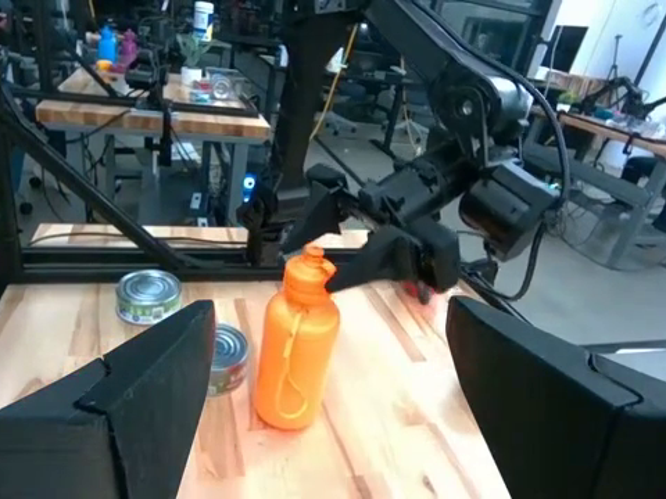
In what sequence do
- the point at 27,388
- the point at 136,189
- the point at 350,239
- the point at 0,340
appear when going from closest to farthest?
the point at 27,388 → the point at 0,340 → the point at 350,239 → the point at 136,189

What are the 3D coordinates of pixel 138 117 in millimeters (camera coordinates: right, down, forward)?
(-642, -436, 1436)

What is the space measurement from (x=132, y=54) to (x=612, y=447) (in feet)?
5.43

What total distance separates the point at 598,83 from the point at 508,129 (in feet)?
12.45

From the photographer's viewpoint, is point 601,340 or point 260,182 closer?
point 260,182

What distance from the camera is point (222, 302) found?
639mm

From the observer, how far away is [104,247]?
66.8cm

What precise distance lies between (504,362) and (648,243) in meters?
3.84

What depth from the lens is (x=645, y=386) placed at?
67 mm

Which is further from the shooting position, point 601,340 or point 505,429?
point 601,340

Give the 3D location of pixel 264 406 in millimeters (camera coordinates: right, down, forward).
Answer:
(-71, 161, 457)

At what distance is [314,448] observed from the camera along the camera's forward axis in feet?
1.49

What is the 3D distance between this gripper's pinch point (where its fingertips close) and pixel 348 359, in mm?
488

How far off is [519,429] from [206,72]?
225.9 centimetres

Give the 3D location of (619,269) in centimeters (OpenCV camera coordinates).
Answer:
(196.3, 13.9, 323.2)

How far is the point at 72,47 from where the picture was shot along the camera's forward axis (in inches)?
63.65

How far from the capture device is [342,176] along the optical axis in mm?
458

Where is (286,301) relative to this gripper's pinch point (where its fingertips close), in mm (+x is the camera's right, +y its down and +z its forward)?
(-45, 29, 301)

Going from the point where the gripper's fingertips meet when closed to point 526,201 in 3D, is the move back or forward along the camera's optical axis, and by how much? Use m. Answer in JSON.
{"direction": "forward", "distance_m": 0.293}

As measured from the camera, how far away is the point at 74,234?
716 millimetres

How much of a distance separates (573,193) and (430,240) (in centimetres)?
373.7

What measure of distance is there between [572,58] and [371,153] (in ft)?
6.04

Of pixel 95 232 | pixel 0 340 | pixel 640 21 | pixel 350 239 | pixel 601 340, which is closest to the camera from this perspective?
pixel 0 340

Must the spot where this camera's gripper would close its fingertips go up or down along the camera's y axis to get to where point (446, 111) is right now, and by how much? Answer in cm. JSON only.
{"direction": "up", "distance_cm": 14.4}

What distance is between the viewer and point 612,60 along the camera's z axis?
12.738 ft

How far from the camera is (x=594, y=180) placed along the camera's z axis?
335.7 cm

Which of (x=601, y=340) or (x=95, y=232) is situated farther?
(x=601, y=340)
